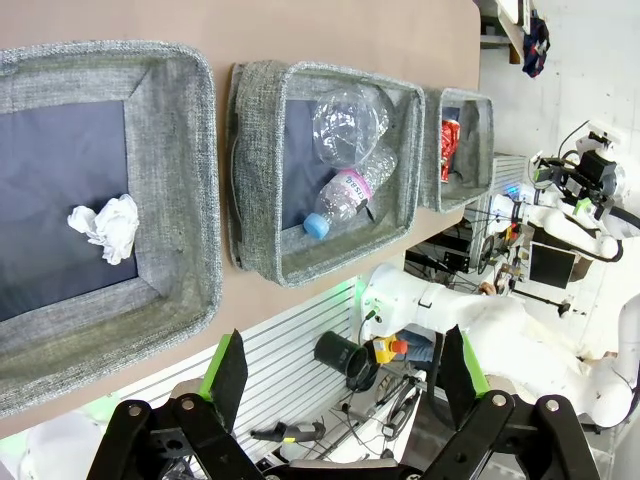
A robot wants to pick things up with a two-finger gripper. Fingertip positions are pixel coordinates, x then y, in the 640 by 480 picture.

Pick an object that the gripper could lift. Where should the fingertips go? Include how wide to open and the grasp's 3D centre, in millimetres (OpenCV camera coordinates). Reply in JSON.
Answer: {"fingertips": [[96, 184], [118, 270]], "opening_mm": 80, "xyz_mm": [-181, -13, 267]}

